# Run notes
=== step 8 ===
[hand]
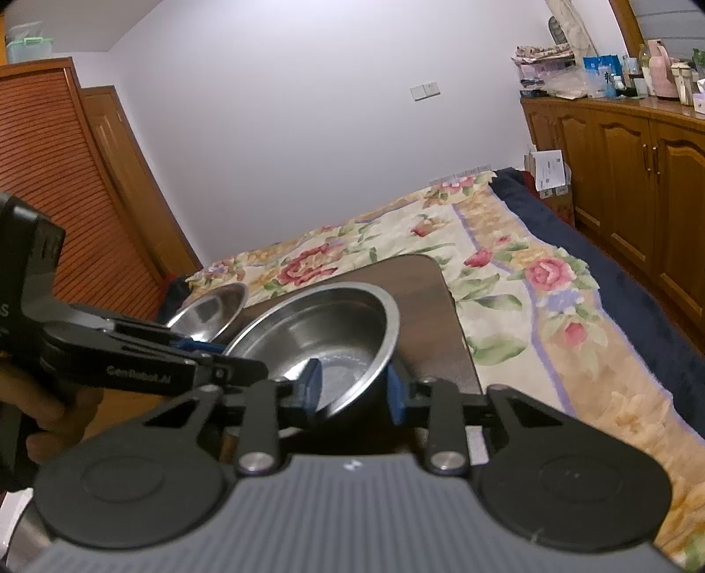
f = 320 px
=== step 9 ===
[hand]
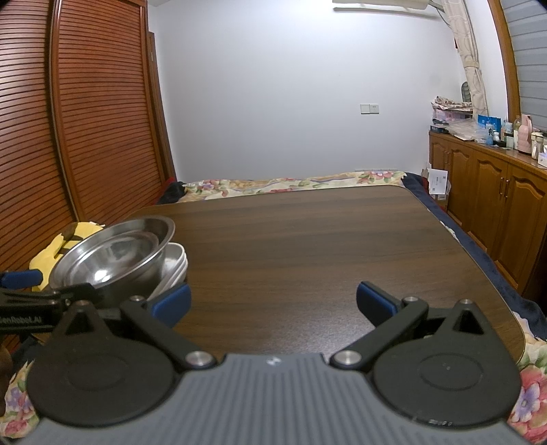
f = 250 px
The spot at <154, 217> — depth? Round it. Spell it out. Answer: thirty-one centimetres
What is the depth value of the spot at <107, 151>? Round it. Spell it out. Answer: ninety-four centimetres
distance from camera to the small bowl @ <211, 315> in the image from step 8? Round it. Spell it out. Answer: thirty-three centimetres
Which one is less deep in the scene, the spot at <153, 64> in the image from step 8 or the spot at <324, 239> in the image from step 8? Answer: the spot at <324, 239> in the image from step 8
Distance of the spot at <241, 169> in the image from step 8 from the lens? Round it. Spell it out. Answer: one hundred ninety centimetres
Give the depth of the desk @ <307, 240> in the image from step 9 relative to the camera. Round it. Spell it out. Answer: thirty-five centimetres
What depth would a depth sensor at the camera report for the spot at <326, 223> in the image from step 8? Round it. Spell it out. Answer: two hundred six centimetres
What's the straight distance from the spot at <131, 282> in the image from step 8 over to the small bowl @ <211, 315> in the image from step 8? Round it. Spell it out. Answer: one hundred eight centimetres
